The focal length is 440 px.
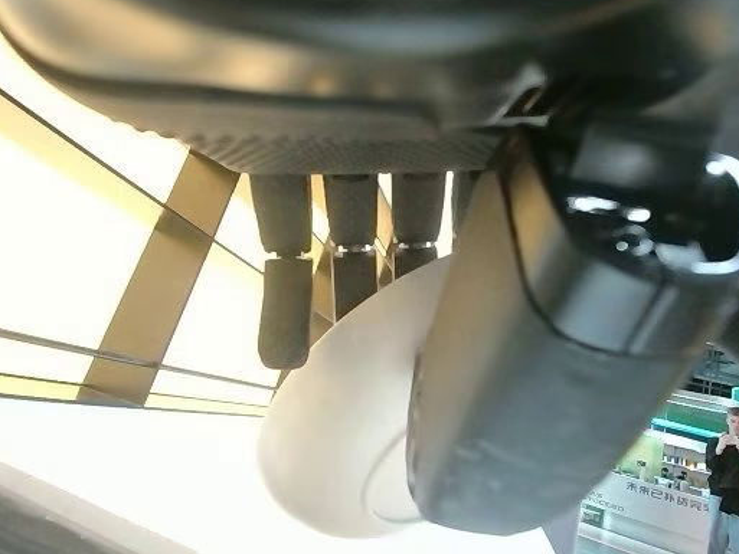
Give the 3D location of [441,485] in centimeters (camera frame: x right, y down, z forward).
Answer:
(1.6, 4.7, 9.5)

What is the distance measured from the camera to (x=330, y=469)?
5.46 inches

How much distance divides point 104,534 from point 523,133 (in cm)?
32.4

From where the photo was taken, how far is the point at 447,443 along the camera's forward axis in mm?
89

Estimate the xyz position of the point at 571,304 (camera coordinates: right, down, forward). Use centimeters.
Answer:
(2.8, 0.4, 5.9)

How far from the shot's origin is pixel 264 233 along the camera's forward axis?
0.129m

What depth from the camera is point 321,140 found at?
0.238 feet

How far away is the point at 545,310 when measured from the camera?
62mm

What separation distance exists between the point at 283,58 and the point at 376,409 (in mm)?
103

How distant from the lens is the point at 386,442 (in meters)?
0.134

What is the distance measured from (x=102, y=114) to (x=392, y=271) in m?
0.093

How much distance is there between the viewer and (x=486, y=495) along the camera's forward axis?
0.092 metres

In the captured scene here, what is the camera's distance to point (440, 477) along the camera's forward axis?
0.310ft

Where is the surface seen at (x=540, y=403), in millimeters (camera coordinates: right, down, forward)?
(29, 22, 71)

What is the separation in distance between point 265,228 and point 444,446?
7.7cm

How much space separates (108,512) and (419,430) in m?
0.270

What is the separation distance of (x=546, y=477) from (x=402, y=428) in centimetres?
5.5

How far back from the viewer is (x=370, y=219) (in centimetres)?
13.5

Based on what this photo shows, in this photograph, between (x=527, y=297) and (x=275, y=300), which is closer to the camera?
(x=527, y=297)

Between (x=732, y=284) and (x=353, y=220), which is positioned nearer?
(x=732, y=284)

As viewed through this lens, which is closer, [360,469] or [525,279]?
[525,279]
